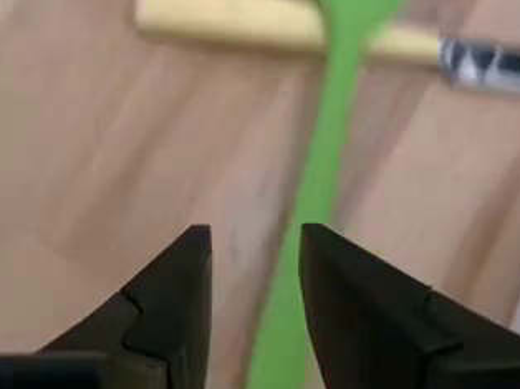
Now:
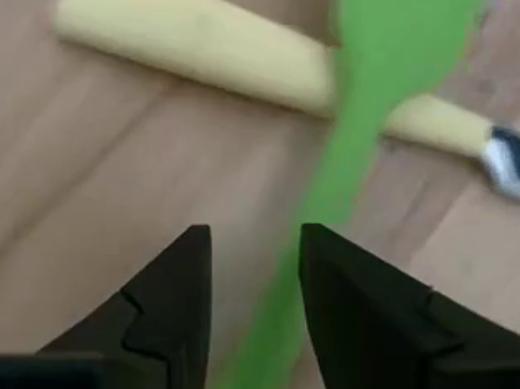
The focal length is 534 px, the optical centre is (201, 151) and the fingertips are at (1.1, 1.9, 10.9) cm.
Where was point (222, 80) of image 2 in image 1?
[249, 43]
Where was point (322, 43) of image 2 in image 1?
[313, 2]
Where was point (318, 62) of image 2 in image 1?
[312, 16]
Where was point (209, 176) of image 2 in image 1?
[249, 112]
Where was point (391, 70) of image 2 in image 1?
[364, 17]
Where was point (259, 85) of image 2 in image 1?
[274, 45]
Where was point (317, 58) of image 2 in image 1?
[311, 14]
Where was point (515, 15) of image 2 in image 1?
out of view
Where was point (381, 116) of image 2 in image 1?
[361, 49]
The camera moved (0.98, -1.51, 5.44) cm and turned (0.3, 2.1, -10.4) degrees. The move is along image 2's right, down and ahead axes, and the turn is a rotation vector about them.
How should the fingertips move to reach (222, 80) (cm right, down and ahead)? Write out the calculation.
Same point in image 1: (249, 43)
Lens distortion: small
Without the rotation = (249, 43) rotated by (-0.3, -2.1, 10.4) degrees = (248, 55)
Parallax in x = 248 - 222 = 26 px
Pixels from centre = 248 - 201 = 47 px
Depth = (focal length * move right - pixels from centre * move ahead) / parallax = (534 * 0.98 - 47 * 5.44) / 26 = (523.32 - 255.68) / 26 = 267.64 / 26 = 10.3 cm
Right of the camera = (x - centre x) * depth / focal length = (222 - 201) * 10.3 / 534 = 0.4 cm
Down from the camera = (y - centre y) * depth / focal length = (80 - 151) * 10.3 / 534 = -1.4 cm
Offset = (right, down, depth) - fingertips = (0.4, -1.4, 10.3) - (1.1, 1.9, 10.9) = (-0.7, -3.3, -0.6) cm
Would the fingertips close on that exact spot? no
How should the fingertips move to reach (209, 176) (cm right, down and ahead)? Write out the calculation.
Same point in image 1: (249, 112)
Lens distortion: small
Without the rotation = (249, 112) rotated by (-0.3, -2.1, 10.4) degrees = (235, 122)
Parallax in y = 122 - 176 = -54 px
Pixels from centre = 122 - 151 = -29 px
Depth = (focal length * move down - pixels from centre * move ahead) / parallax = (534 * (-1.51) - (-29) * 5.44) / (-54) = (-806.34 - (-157.76)) / (-54) = -648.58 / (-54) = 12.0 cm
Right of the camera = (x - centre x) * depth / focal length = (209 - 201) * 12.0 / 534 = 0.2 cm
Down from the camera = (y - centre y) * depth / focal length = (176 - 151) * 12.0 / 534 = 0.6 cm
Offset = (right, down, depth) - fingertips = (0.2, 0.6, 12.0) - (1.1, 1.9, 10.9) = (-0.9, -1.3, 1.1) cm
Would the fingertips close on that exact spot? maybe
